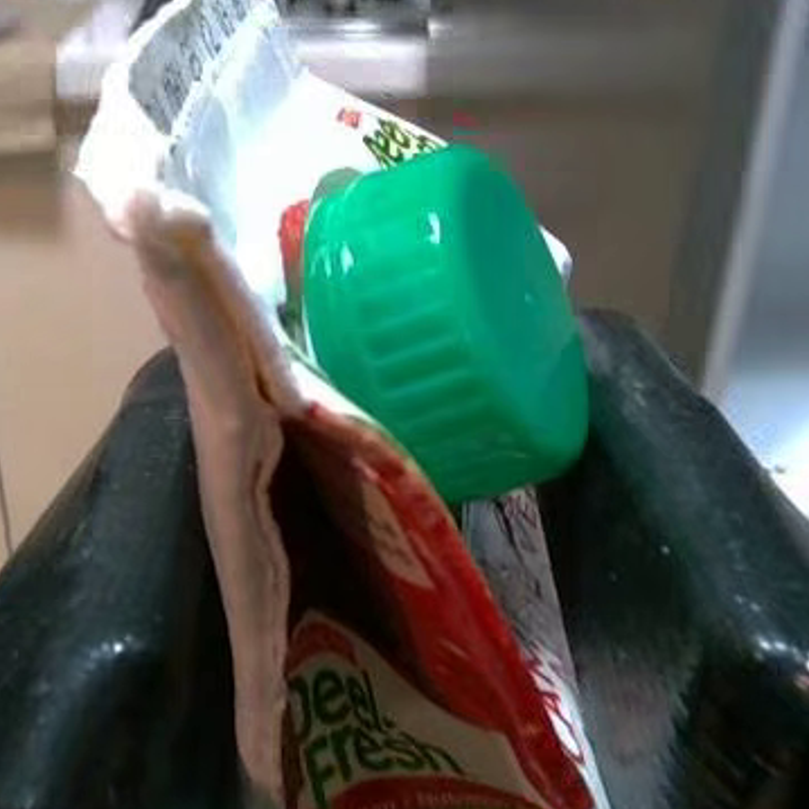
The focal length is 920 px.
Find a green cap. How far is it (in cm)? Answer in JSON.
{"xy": [440, 325], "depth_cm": 6.5}
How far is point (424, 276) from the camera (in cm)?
6.7
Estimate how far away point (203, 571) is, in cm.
6.1
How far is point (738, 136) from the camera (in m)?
0.305
